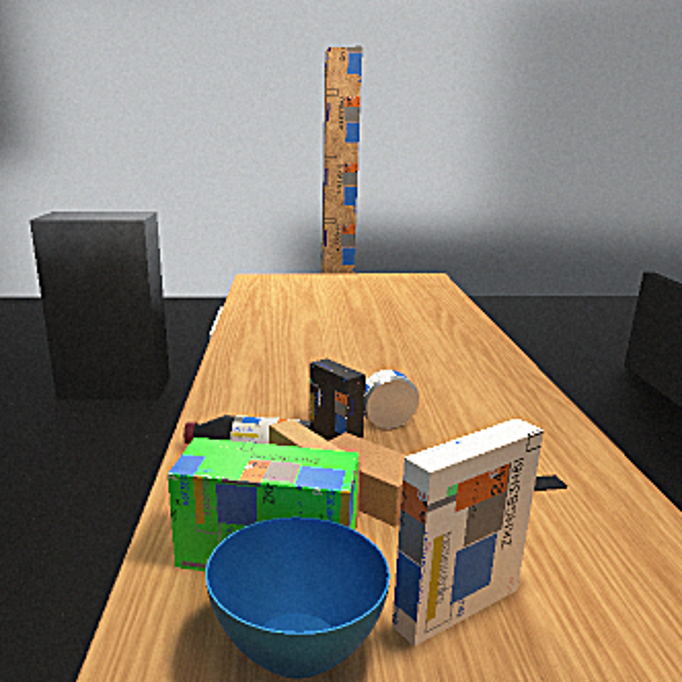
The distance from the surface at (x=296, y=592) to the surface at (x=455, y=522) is 16.5 centimetres.
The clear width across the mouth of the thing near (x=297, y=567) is 14.7 centimetres.
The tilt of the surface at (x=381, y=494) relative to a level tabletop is 89 degrees.
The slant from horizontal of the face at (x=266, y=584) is 58 degrees.
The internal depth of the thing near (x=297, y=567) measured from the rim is 7.9 centimetres.
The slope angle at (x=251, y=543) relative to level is 78 degrees.
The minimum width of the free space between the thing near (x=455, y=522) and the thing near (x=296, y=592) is 1.4 centimetres.
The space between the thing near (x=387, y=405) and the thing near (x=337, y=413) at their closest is 4.0 centimetres.
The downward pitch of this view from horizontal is 18 degrees.
